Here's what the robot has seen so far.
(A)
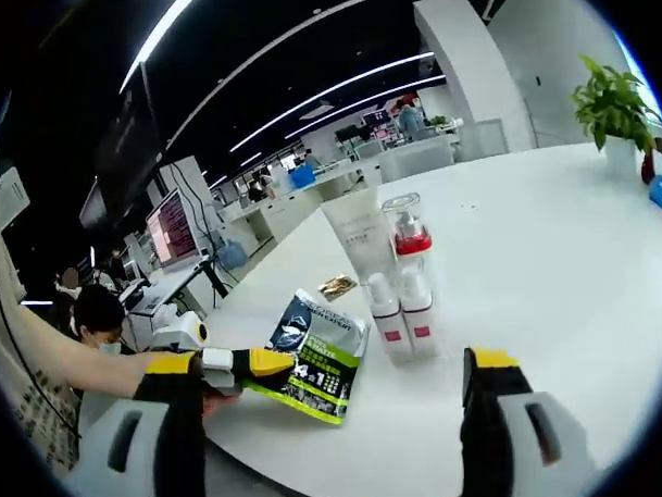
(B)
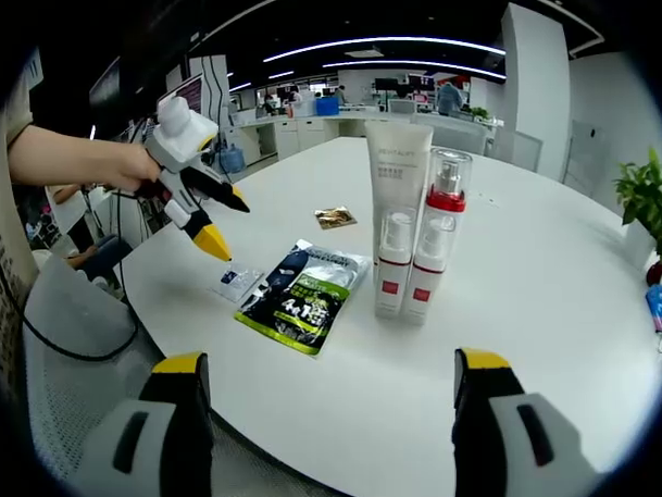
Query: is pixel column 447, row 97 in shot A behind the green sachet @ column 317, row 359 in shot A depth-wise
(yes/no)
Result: yes
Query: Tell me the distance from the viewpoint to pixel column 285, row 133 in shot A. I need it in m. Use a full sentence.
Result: The distance between the lens and pixel column 285, row 133 in shot A is 5.3 meters.
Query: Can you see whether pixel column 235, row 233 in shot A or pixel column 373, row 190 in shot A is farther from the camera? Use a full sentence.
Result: Between pixel column 235, row 233 in shot A and pixel column 373, row 190 in shot A, the more distant from the lens is pixel column 235, row 233 in shot A.
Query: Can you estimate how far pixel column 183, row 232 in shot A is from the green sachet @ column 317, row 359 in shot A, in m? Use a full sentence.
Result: A string stretched from the green sachet @ column 317, row 359 in shot A to pixel column 183, row 232 in shot A would measure 0.6 meters.
